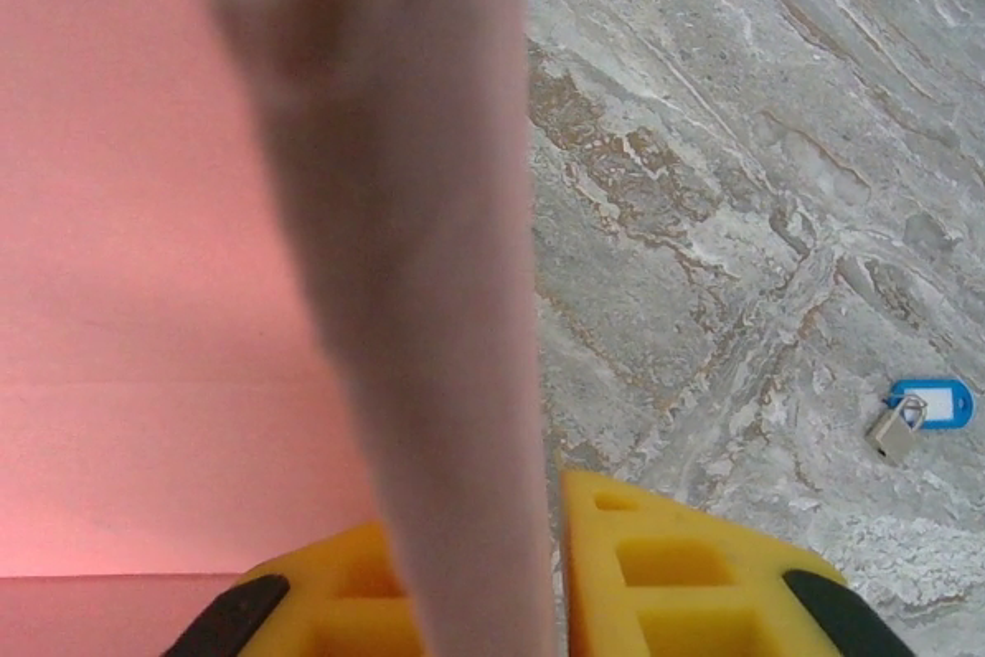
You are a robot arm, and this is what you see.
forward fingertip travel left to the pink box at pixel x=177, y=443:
5.6 centimetres.
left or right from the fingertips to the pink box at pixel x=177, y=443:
Left.
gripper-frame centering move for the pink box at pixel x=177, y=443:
Left by 8.9 centimetres and down by 3.7 centimetres.
